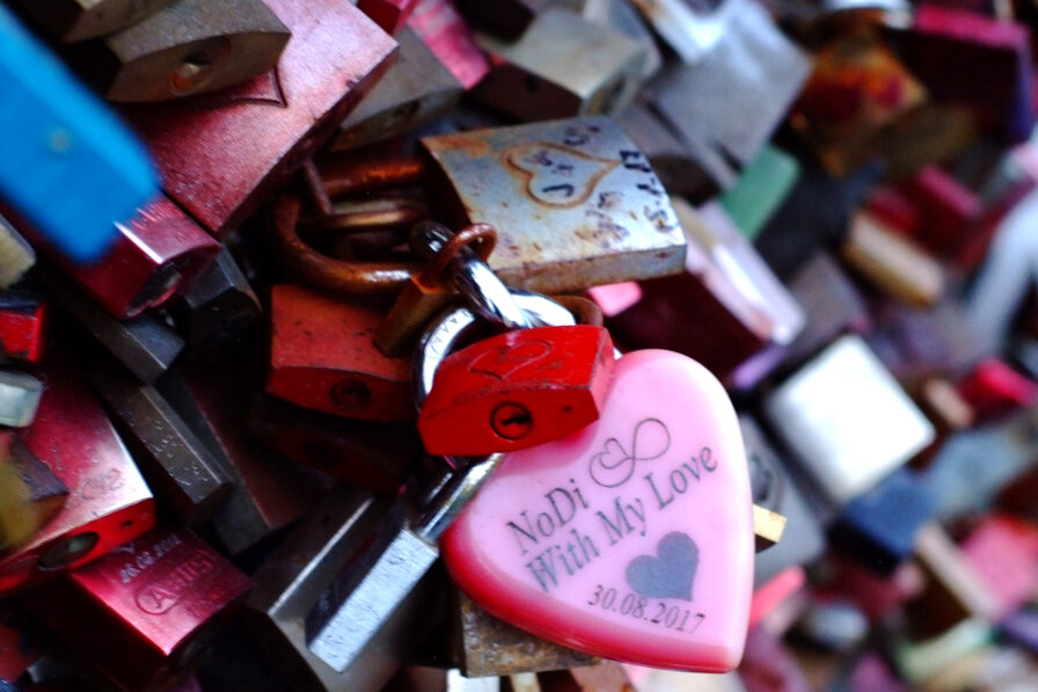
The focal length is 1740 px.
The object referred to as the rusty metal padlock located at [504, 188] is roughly 7.0 cm long.
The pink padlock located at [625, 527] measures 4.9 cm across.
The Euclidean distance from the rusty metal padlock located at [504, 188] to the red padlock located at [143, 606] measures 9.4 cm.
